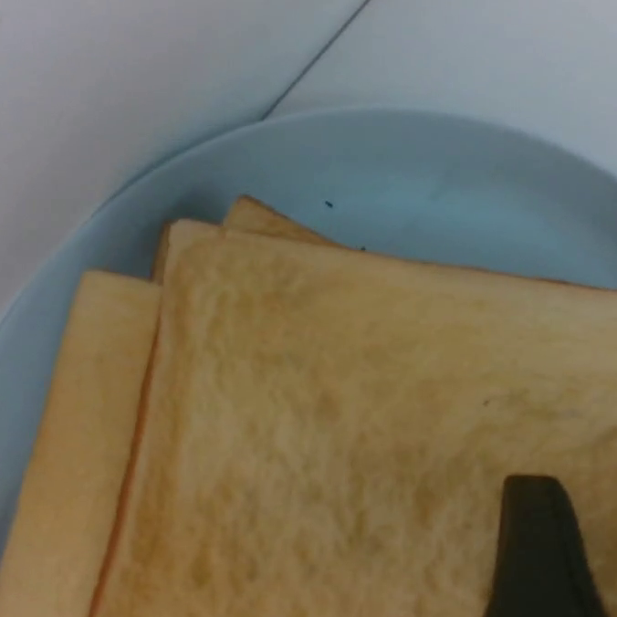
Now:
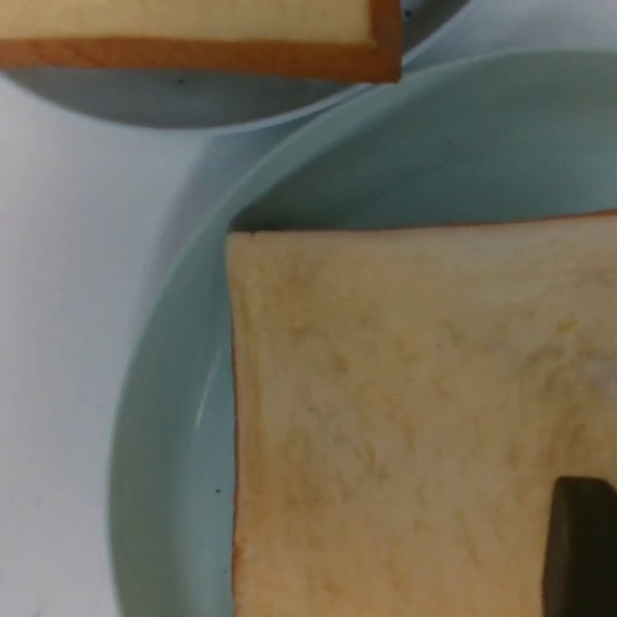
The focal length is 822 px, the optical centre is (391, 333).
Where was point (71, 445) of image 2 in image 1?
out of view
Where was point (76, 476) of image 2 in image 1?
out of view
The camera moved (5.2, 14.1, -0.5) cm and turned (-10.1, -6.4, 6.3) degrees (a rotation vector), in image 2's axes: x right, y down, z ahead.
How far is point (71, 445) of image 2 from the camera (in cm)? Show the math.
Same point in image 1: out of view, so can't triangulate
Estimated depth ~ 21.8 cm
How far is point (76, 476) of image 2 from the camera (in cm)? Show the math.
Same point in image 1: out of view, so can't triangulate
Estimated depth ~ 21.8 cm
